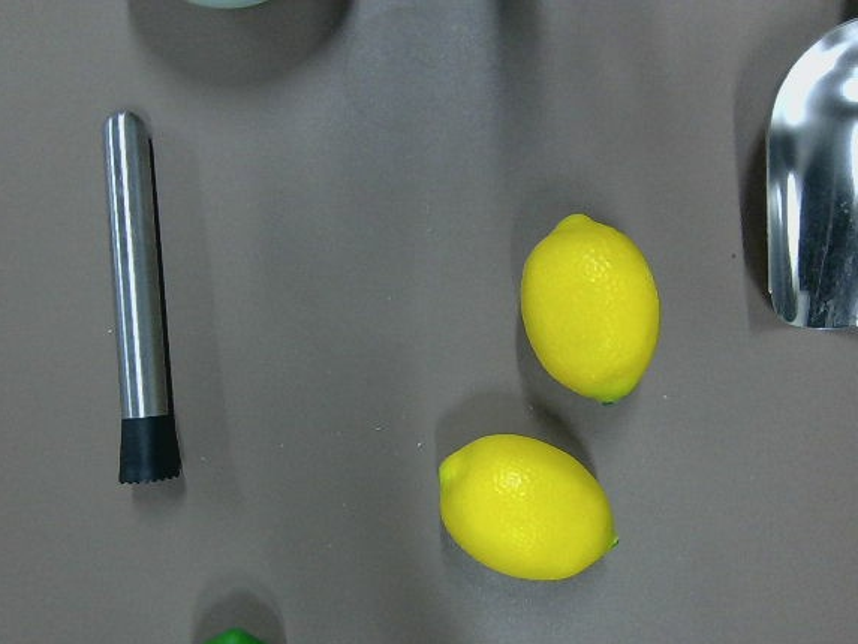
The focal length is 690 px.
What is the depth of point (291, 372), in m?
0.391
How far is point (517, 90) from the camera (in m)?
0.382
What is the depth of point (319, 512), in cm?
38.8
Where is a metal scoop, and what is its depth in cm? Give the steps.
Location: (813, 131)
Edges: (812, 47), (812, 327)
Size in pixels = 327 - 47 = 280 px
Real size ≈ 13.7 cm
Distance from the camera = focal length * real size / size in pixels = 690 * 13.7 / 280 = 33.8 cm
